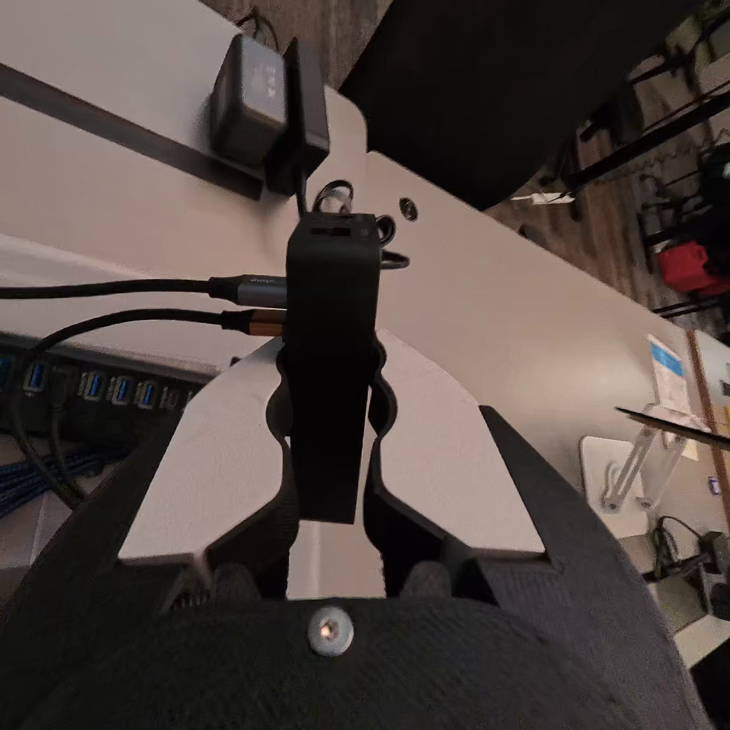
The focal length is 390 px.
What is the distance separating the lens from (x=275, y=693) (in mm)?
44

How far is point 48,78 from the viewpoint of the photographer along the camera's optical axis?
25.0 cm

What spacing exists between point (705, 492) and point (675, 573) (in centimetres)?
34.4

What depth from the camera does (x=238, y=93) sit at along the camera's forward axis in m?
0.280

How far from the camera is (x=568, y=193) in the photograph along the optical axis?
256.0 centimetres

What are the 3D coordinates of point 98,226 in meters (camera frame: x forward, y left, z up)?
(0.255, 0.188, 0.097)

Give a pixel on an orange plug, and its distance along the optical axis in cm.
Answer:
[264,322], 12.8 cm

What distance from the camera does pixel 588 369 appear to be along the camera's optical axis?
0.762m

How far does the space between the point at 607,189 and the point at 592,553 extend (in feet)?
12.919

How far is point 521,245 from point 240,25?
128.8 centimetres

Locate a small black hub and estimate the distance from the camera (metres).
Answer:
(330, 350), 0.111 metres

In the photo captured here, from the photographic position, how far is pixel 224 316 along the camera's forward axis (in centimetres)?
12.9

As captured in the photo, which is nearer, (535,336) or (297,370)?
(297,370)

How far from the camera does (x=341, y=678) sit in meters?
0.046

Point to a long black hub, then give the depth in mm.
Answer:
(40, 375), 190 mm

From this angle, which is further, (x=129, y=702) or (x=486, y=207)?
(x=486, y=207)

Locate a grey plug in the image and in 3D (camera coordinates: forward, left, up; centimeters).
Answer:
(259, 290), at (12.2, 3.5, 2.4)

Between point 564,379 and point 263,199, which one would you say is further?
point 564,379

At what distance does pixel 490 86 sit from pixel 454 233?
0.798 ft

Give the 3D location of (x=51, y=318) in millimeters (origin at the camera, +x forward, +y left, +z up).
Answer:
(228, 200, 30)

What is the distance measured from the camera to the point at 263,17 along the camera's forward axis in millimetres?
1320
